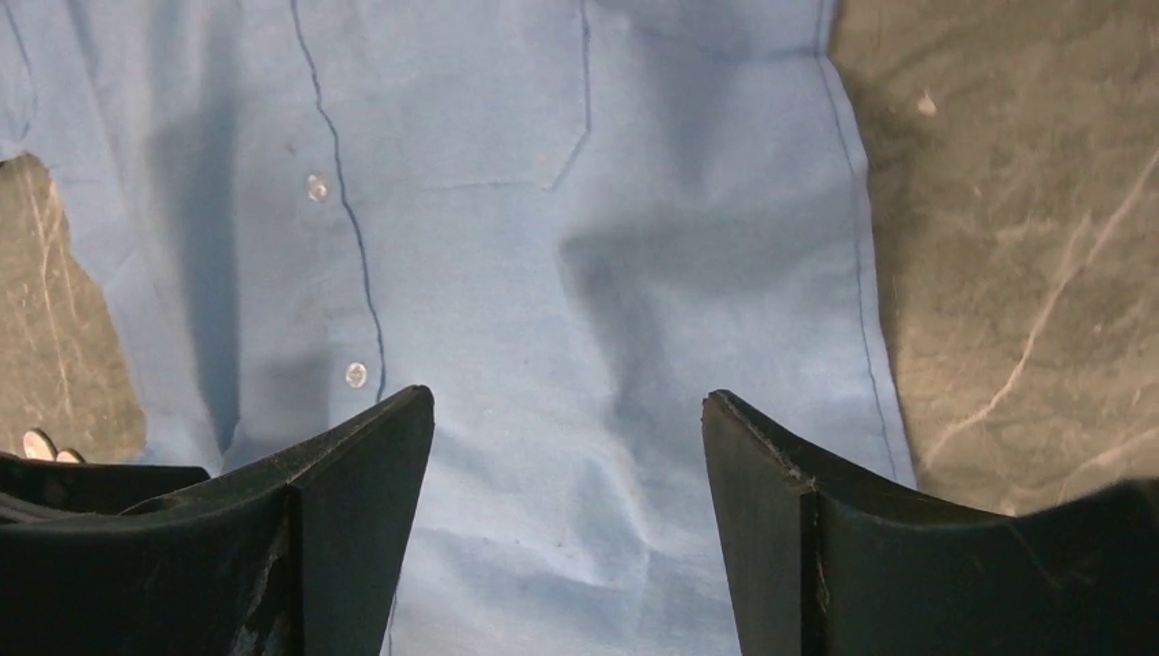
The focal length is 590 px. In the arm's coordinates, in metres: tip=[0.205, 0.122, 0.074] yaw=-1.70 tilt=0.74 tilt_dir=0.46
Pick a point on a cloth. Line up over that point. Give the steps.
Cloth: pixel (505, 201)
Where the gripper would land: (647, 343)
Gap right in the picture ≈ -0.053 m
Gap up in the picture ≈ 0.045 m
Picture right, in the arm's axes = (cos(yaw), sin(yaw)) = (cos(-1.70), sin(-1.70)) = (-0.129, -0.992)
Picture up, in the arm's axes = (-sin(yaw), cos(yaw)) = (0.992, -0.129)
Move = gap right × picture right + gap up × picture up = -0.053 × (-0.129, -0.992) + 0.045 × (0.992, -0.129) = (0.051, 0.047) m
Target = tip + move = (0.205, 0.122) + (0.051, 0.047) = (0.256, 0.169) m
Distance to move = √(0.051² + 0.047²) = 0.069 m
Already lined up (within 0.02 m)? 0.069 ≥ 0.02, so no
